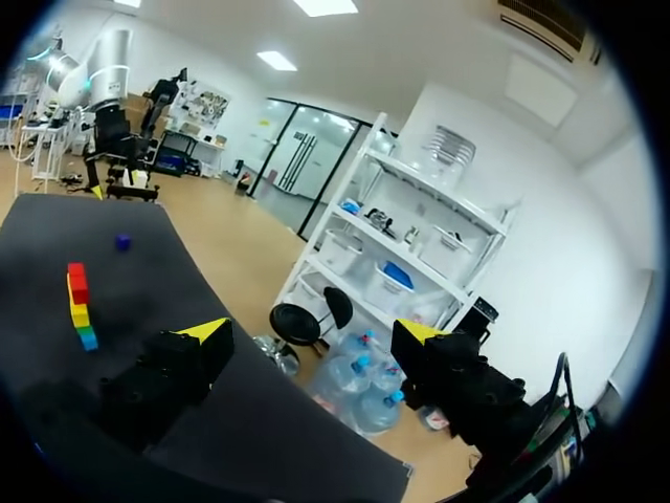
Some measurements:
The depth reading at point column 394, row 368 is 1.09 metres.
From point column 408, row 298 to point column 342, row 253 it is 0.68 metres.
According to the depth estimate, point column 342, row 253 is 1.51 metres from the camera.
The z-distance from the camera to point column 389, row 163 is 1.34 metres.
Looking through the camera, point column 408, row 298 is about 1.64 metres away.
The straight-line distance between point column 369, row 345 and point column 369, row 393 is 0.35 metres.
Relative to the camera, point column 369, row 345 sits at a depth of 1.26 metres.
